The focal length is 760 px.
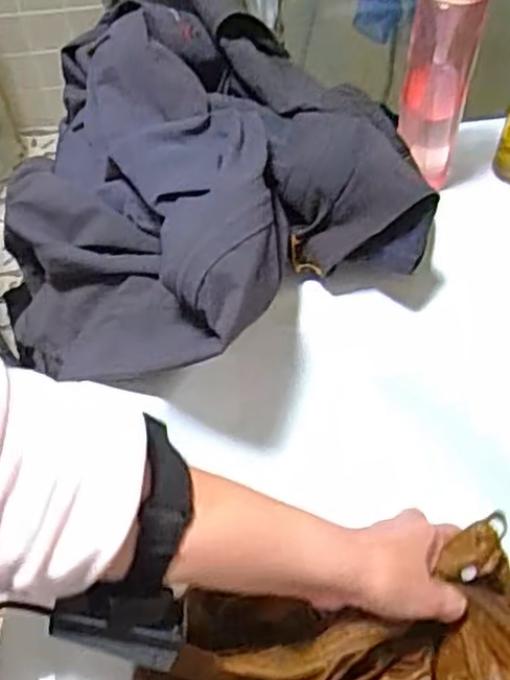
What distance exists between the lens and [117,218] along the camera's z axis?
0.605 meters

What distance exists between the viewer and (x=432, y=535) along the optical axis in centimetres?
47.7

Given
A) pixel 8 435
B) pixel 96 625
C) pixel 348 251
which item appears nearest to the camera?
pixel 8 435

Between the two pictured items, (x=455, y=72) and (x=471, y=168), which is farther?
(x=471, y=168)

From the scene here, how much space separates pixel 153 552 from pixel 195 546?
0.024 meters

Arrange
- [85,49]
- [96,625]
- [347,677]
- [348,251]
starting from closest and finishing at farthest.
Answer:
[96,625] < [347,677] < [348,251] < [85,49]

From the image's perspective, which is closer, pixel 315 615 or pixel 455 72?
pixel 315 615

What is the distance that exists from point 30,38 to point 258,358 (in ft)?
5.219

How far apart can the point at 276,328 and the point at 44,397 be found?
0.983ft

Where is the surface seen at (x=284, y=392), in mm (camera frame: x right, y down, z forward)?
(24, 43, 623)

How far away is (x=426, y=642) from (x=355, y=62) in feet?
2.145

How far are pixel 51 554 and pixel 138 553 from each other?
1.90 inches

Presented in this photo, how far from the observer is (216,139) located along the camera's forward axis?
0.574 metres

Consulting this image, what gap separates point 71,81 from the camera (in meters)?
0.677

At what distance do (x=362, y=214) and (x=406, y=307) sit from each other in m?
0.096

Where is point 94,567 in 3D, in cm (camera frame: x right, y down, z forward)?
(-7.4, 10.5, 34.3)

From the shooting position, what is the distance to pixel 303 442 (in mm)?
623

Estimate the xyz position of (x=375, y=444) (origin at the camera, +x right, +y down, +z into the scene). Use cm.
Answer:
(9.8, 8.5, 62.1)

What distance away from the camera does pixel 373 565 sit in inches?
16.70

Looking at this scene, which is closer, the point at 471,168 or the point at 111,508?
the point at 111,508

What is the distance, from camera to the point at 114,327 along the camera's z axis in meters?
0.589

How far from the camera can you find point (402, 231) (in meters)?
0.551

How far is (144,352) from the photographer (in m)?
0.558
